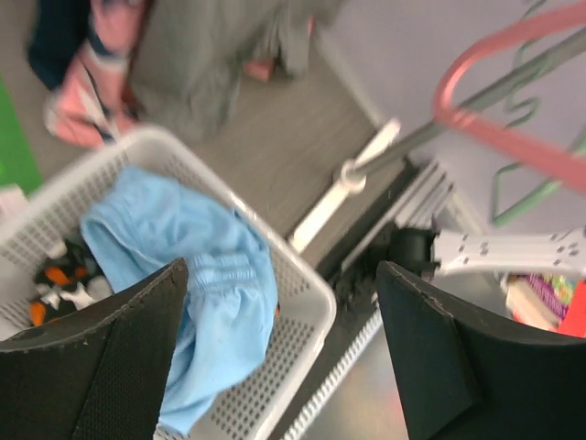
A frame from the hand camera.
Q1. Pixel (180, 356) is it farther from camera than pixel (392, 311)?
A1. Yes.

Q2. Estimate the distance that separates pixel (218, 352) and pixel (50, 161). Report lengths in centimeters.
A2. 32.9 centimeters.

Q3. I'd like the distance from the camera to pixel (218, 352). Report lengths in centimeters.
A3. 36.9 centimeters.

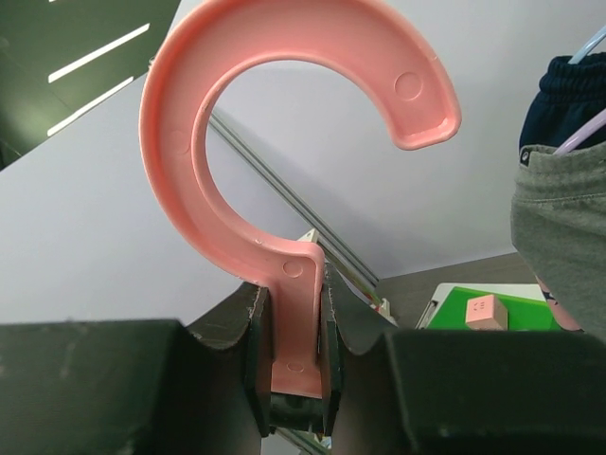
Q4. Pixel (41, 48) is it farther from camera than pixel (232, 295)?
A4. Yes.

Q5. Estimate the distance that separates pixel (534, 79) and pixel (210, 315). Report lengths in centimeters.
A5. 70.7 centimeters.

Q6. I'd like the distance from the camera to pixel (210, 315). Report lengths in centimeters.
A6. 9.0 centimeters.

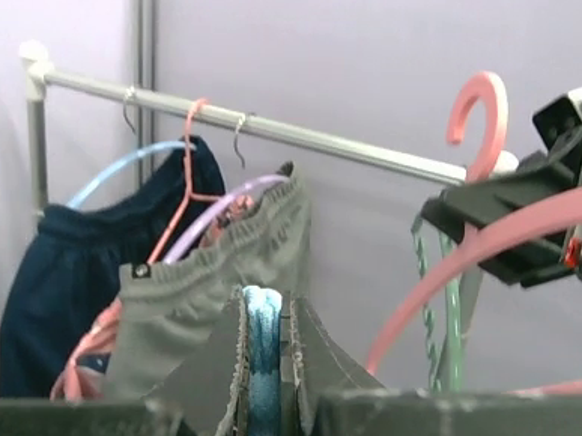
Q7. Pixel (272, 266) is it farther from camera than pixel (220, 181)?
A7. No.

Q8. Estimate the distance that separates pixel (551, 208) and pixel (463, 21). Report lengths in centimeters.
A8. 53.7 centimeters.

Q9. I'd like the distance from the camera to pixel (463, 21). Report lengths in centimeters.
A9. 75.8 centimeters.

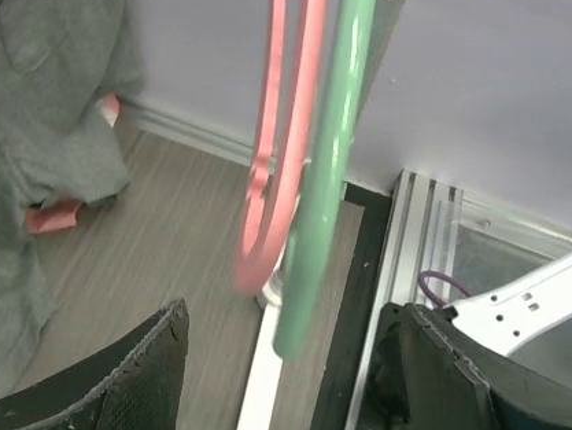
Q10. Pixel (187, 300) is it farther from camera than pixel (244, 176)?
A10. No.

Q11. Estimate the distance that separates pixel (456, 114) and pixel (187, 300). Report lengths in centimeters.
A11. 38.4 centimeters.

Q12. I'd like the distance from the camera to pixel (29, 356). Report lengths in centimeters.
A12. 51.2 centimeters.

